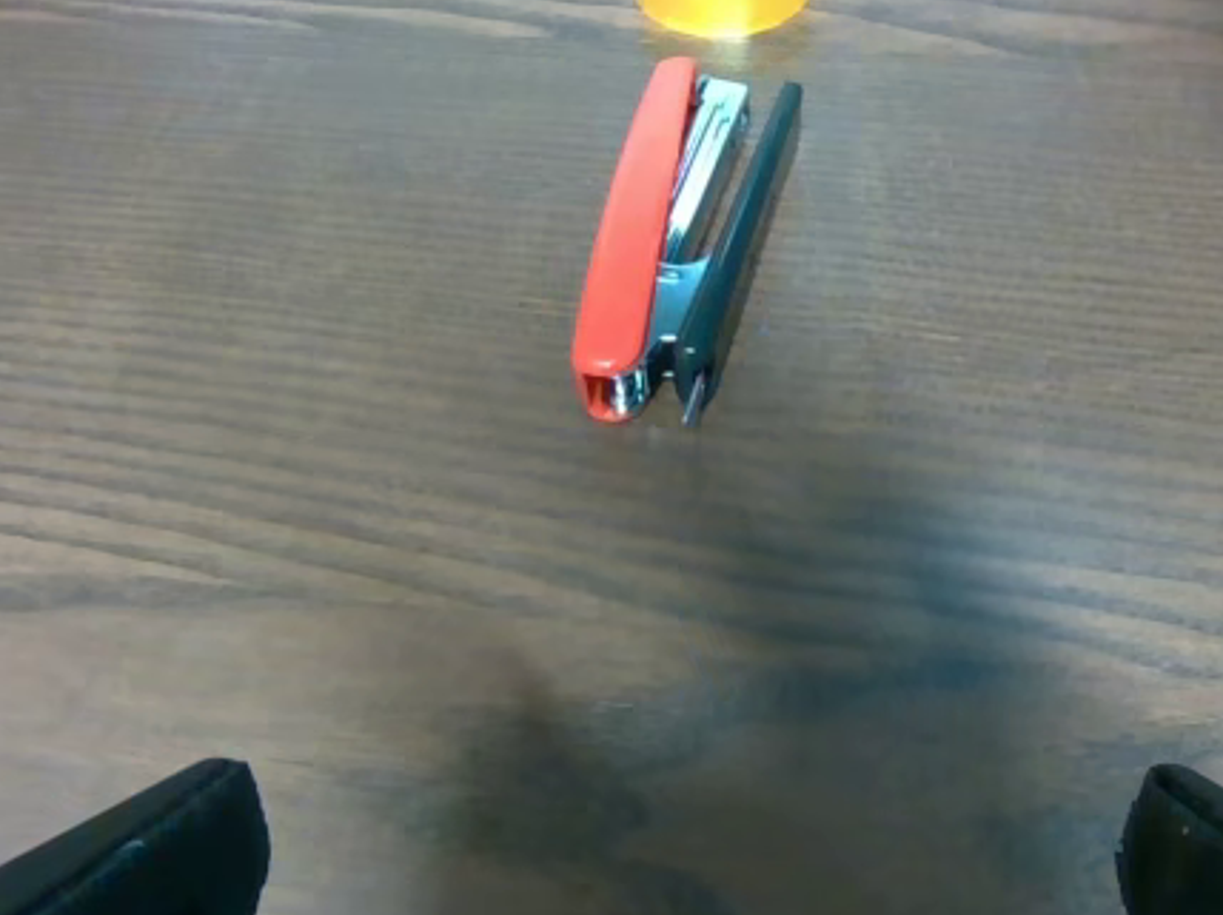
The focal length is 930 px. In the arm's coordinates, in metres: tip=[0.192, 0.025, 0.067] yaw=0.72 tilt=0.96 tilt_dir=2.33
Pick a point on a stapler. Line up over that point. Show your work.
Stapler: pixel (662, 295)
Spot straight below the gripper: (700, 890)
Gap right in the picture ≈ -0.009 m
Gap up in the picture ≈ 0.119 m
Picture right, in the arm's axes = (cos(yaw), sin(yaw)) = (cos(0.72), sin(0.72)) = (0.752, 0.659)
Picture up, in the arm's axes = (-sin(yaw), cos(yaw)) = (-0.659, 0.752)
Move = gap right · picture right + gap up · picture up = -0.009 · (0.752, 0.659) + 0.119 · (-0.659, 0.752) = (-0.085, 0.084) m
Goal = tip + move = (0.192, 0.025) + (-0.085, 0.084) = (0.107, 0.109) m
Length of the move = √((-0.085)² + 0.084²) = 0.120 m
Lined up before the move (within 0.02 m)? 0.120 ≥ 0.02, so no
